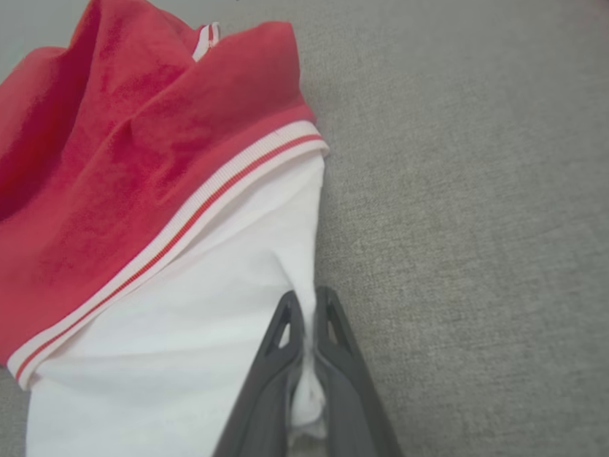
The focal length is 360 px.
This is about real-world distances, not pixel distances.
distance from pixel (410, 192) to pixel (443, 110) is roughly 4cm
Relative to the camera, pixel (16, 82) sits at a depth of 20cm.
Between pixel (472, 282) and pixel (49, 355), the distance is 17cm.
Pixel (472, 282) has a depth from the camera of 11cm.
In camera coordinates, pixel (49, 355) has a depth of 14cm.
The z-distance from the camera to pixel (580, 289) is 10cm.
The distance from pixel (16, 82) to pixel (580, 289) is 27cm.
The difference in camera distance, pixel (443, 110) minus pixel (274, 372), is 8cm.
